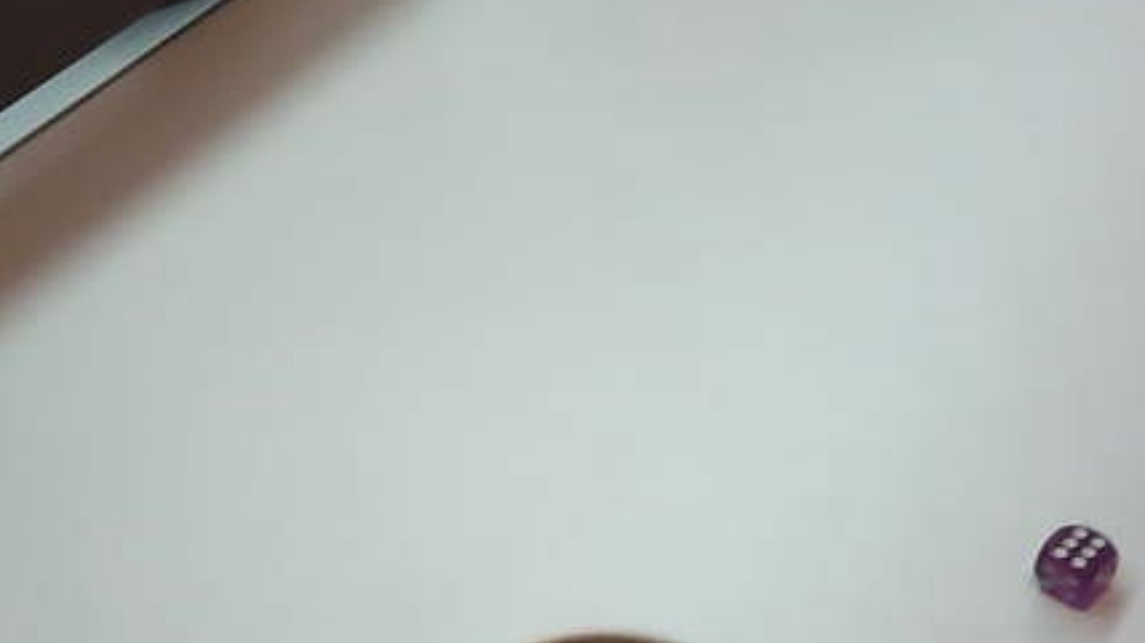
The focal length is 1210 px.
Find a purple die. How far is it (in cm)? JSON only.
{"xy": [1076, 558], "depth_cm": 24.6}
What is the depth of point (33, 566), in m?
0.346
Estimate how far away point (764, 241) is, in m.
0.364
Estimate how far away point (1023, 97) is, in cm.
38.2
